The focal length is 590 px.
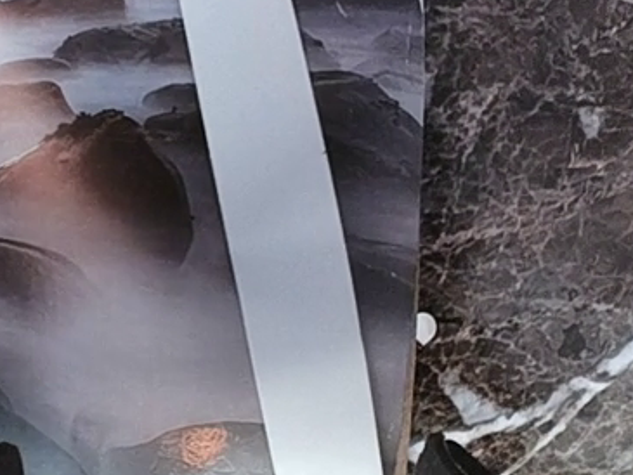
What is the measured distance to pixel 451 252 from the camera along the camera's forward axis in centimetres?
14.0

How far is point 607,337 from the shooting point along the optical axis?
142 mm

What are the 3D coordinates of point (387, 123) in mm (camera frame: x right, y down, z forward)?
(17, -26, 134)

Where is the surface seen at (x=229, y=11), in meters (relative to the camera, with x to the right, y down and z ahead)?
(-0.020, -0.053, 0.131)

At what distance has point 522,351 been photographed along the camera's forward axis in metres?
0.142

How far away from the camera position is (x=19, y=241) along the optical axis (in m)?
0.136

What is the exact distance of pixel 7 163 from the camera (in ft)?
0.441

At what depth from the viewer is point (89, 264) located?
0.136 m

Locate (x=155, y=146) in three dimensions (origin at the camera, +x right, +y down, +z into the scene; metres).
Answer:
(-0.038, -0.021, 0.134)

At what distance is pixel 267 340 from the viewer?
138 mm

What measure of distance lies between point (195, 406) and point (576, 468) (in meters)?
0.103

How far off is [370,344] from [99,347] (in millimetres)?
65

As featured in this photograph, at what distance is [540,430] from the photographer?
14.4cm

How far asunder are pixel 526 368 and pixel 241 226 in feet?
0.261

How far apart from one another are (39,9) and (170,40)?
0.122ft

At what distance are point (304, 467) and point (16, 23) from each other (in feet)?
0.441

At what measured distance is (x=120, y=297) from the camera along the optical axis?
0.449ft

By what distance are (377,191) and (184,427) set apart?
0.073 m
